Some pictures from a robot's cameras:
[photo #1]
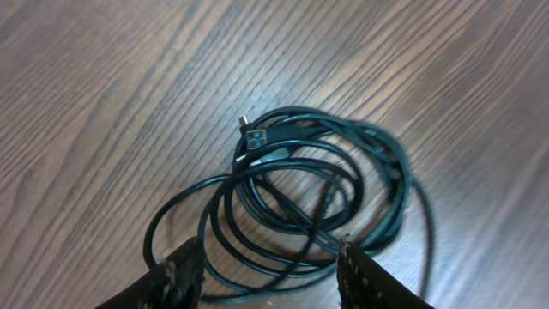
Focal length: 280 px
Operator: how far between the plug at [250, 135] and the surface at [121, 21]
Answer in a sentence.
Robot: The vector from the plug at [250, 135] to the surface at [121, 21] has a length of 0.141 metres.
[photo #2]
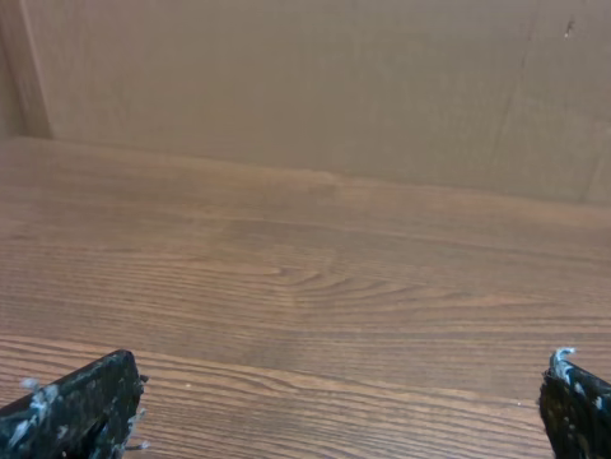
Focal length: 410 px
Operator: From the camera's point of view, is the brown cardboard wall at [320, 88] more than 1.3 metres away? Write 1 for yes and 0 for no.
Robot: 0
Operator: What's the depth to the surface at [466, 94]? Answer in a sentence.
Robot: From where the picture was taken, the surface at [466, 94] is about 0.539 metres away.
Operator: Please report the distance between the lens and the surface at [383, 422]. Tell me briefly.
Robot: The depth of the surface at [383, 422] is 0.269 metres.
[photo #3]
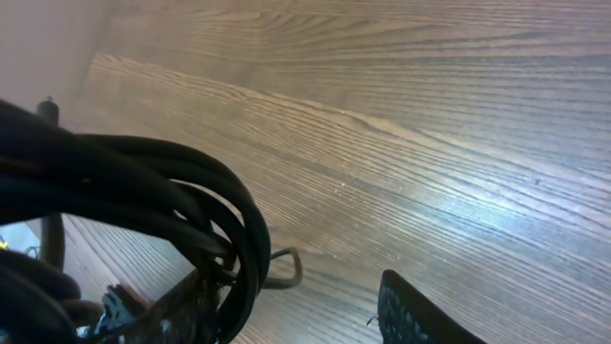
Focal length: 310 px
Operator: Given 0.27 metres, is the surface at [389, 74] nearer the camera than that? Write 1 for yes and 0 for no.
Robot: 0
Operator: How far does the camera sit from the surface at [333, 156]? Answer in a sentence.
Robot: The surface at [333, 156] lies at roughly 0.370 metres from the camera.
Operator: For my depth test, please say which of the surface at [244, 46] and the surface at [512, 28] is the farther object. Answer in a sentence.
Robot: In terms of distance to the camera, between the surface at [244, 46] and the surface at [512, 28] the larger belongs to the surface at [244, 46].
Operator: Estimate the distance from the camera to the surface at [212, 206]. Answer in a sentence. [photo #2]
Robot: From the lens, the surface at [212, 206] is about 0.519 metres away.
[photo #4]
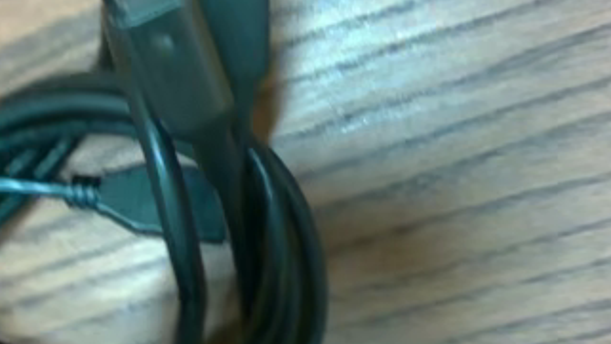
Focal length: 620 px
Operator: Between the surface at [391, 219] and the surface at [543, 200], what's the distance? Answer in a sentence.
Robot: In the real scene, the surface at [391, 219] and the surface at [543, 200] are separated by 0.034 metres, point to point.
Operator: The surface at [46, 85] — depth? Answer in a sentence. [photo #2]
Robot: Seen from the camera, the surface at [46, 85] lies at a depth of 0.644 metres.
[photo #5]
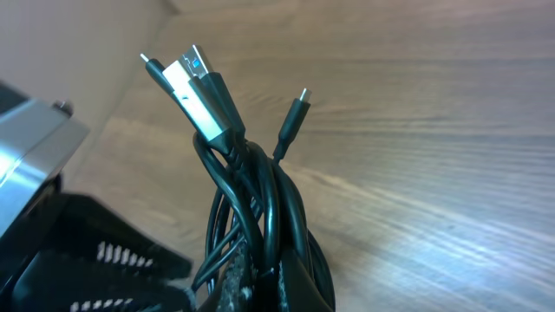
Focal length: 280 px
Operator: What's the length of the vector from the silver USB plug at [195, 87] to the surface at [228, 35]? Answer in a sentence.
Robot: The distance of the silver USB plug at [195, 87] from the surface at [228, 35] is about 0.668 metres.
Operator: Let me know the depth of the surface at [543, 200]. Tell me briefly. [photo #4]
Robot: The depth of the surface at [543, 200] is 0.143 metres.
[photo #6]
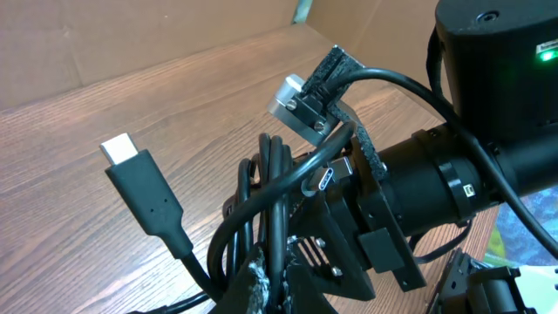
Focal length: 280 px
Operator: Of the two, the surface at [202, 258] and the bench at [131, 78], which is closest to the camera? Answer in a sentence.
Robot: Looking at the surface at [202, 258] and the bench at [131, 78], what sits nearer the lens is the surface at [202, 258].
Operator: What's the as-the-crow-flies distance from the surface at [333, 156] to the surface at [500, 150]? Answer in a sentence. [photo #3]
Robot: As the crow flies, the surface at [333, 156] to the surface at [500, 150] is 0.170 metres.
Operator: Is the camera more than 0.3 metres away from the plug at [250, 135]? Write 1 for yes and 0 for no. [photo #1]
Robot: 0
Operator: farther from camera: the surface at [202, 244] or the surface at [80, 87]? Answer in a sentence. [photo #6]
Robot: Comparing how far the surface at [202, 244] and the surface at [80, 87] are from the camera, the farther is the surface at [80, 87].
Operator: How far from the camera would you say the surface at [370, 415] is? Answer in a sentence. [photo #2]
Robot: In camera coordinates, the surface at [370, 415] has a depth of 0.273 metres.
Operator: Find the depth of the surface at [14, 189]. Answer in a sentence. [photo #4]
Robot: Measured from the camera, the surface at [14, 189] is 0.137 metres away.
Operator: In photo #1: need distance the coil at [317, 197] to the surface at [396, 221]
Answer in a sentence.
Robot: The 3D distance between the coil at [317, 197] and the surface at [396, 221] comes to 0.061 metres.
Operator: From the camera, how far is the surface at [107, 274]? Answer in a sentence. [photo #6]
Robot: Along the camera's viewing axis, the surface at [107, 274] is 0.384 metres out.
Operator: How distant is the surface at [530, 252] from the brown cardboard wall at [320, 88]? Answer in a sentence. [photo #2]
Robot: distance from the brown cardboard wall at [320, 88] to the surface at [530, 252] is roughly 0.345 metres
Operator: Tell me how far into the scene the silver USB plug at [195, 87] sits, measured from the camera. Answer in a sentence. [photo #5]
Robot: Measured from the camera, the silver USB plug at [195, 87] is 0.097 metres away.
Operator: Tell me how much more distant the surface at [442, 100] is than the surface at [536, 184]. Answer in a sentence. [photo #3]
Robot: Along the optical axis, the surface at [442, 100] lies beyond the surface at [536, 184] by 0.053 metres.
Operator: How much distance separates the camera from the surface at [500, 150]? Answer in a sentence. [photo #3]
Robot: Judging by eye, the surface at [500, 150] is 0.288 metres from the camera.
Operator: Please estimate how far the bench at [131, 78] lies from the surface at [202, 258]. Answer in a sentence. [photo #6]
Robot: The bench at [131, 78] and the surface at [202, 258] sit about 0.430 metres from each other.
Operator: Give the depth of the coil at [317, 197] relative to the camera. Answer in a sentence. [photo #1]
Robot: The coil at [317, 197] appears at a camera distance of 0.216 metres.
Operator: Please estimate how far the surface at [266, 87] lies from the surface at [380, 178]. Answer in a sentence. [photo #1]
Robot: Taking depth into account, the surface at [266, 87] and the surface at [380, 178] are 0.115 metres apart.
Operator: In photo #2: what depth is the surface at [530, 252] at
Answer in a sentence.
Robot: Looking through the camera, the surface at [530, 252] is about 0.454 metres away.
